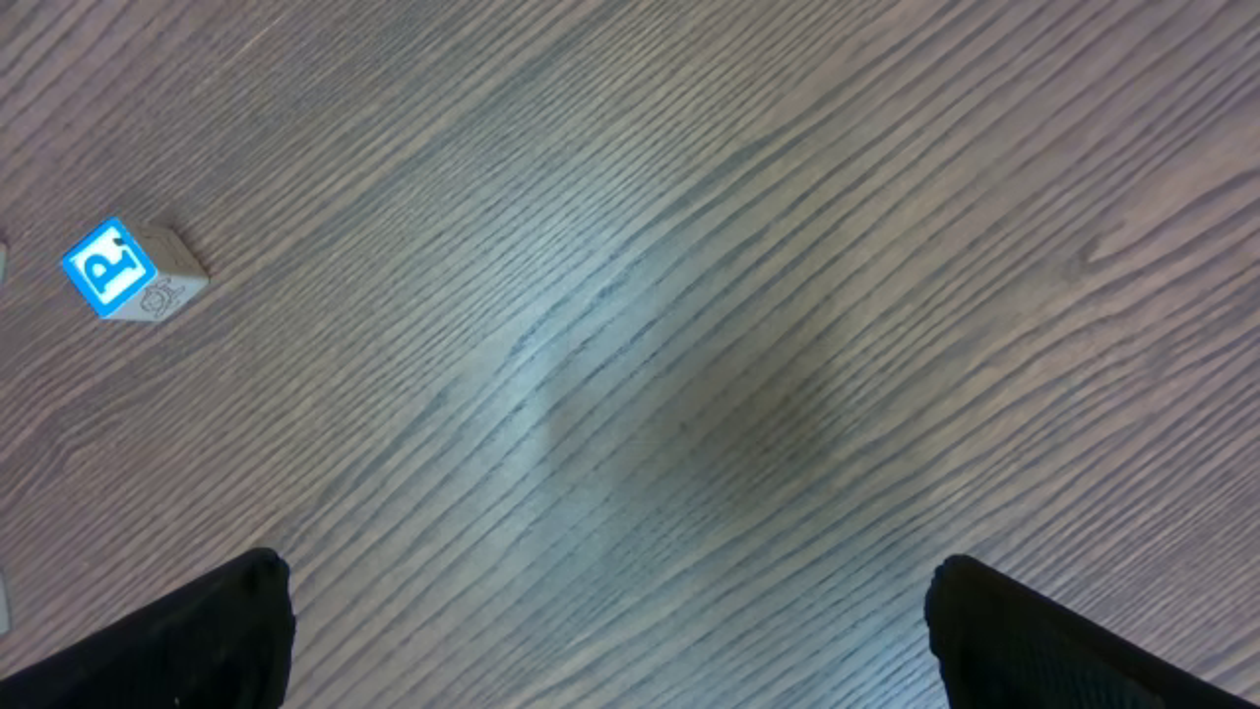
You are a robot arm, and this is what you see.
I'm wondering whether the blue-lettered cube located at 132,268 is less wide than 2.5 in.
Yes

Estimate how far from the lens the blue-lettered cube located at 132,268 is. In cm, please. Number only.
24.9

